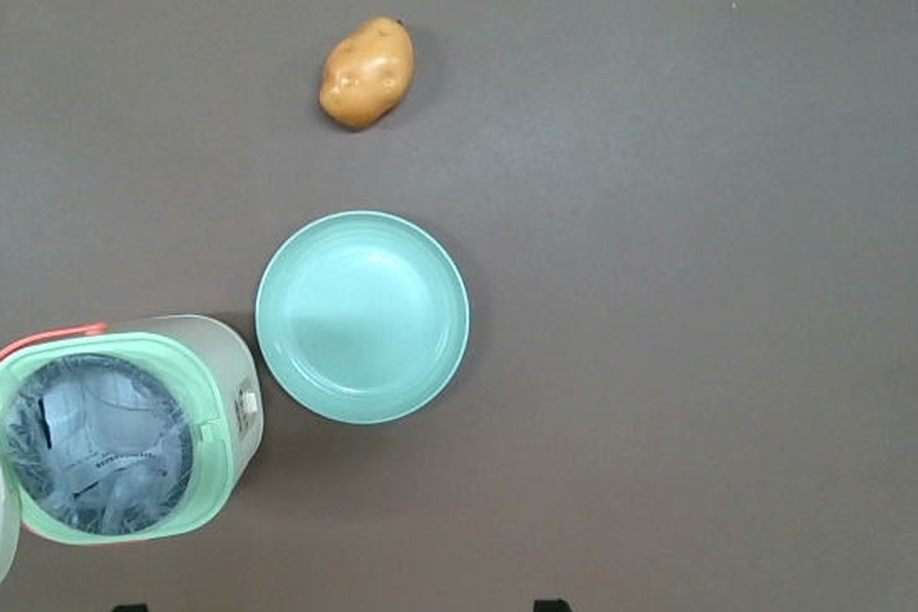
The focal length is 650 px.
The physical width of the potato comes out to 9cm.
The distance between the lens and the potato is 53cm.
